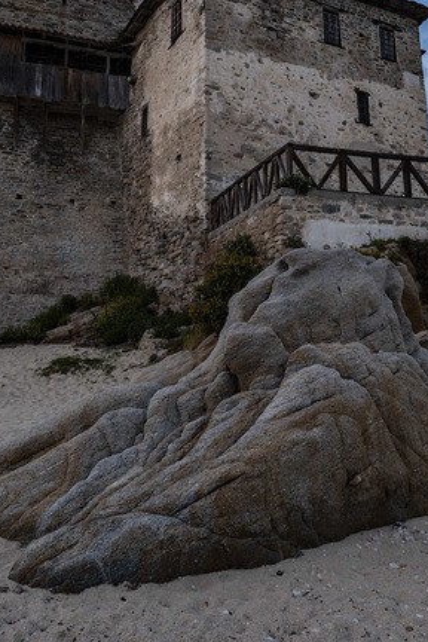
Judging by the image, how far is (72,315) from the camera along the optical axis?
1812 centimetres

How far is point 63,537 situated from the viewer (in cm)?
540

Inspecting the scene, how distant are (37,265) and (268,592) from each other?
16.5m

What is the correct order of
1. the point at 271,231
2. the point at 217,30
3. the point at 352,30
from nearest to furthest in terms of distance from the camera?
the point at 271,231
the point at 217,30
the point at 352,30

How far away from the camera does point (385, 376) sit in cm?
634

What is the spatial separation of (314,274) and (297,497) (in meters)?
3.32

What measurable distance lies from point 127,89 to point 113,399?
1651 centimetres

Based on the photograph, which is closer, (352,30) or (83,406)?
(83,406)

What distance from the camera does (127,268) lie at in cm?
2006

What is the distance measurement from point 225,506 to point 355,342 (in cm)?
265

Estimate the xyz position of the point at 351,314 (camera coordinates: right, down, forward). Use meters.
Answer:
(1.83, -0.13, 7.38)

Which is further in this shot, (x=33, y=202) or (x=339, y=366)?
(x=33, y=202)

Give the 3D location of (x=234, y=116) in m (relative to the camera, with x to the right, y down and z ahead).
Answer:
(0.59, -6.06, 15.42)

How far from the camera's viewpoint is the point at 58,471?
248 inches

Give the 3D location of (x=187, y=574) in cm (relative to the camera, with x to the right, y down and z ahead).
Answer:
(-24, 222, 519)

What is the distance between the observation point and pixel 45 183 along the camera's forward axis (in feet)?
65.1

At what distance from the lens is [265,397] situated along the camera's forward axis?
627 centimetres

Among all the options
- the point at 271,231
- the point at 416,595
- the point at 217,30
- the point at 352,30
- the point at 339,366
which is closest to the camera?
the point at 416,595

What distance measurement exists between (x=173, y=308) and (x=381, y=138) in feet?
30.4

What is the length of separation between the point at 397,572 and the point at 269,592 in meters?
1.23

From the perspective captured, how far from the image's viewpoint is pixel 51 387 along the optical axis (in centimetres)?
1337

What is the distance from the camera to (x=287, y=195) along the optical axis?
38.4ft

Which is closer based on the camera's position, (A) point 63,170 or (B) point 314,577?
(B) point 314,577
